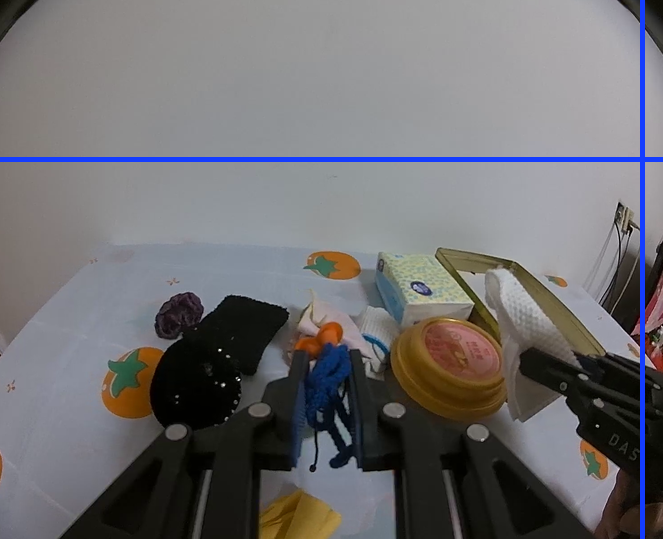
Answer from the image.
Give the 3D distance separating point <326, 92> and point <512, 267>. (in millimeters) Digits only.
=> 452
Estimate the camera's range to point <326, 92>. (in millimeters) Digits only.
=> 352
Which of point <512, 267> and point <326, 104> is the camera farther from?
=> point <512, 267>
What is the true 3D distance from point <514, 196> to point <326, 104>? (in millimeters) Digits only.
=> 396
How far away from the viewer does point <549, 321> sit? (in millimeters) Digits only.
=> 133
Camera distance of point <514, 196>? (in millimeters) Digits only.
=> 453
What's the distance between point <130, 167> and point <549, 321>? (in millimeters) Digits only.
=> 569
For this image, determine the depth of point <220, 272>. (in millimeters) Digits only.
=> 365
